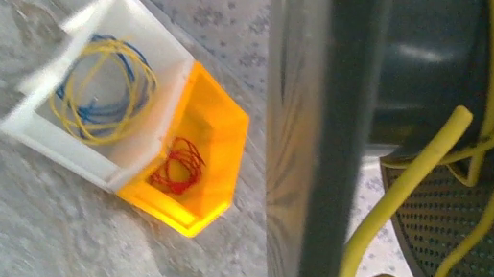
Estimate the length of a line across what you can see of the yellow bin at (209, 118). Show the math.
True span ≈ 18.2 cm
Opposite edges: (161, 219), (232, 100)
Apparent span = √((232 - 161)² + (219 - 100)²) = 139 px
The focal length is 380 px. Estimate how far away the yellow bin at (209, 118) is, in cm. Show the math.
Distance = focal length · true span / apparent span = 380 · 18.2 / 139 = 49.8 cm
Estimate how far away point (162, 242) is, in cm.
47.0
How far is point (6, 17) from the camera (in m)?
0.36
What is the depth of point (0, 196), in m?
0.33
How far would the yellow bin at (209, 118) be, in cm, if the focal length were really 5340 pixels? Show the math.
Distance = focal length · true span / apparent span = 5340 · 18.2 / 139 = 699.2 cm
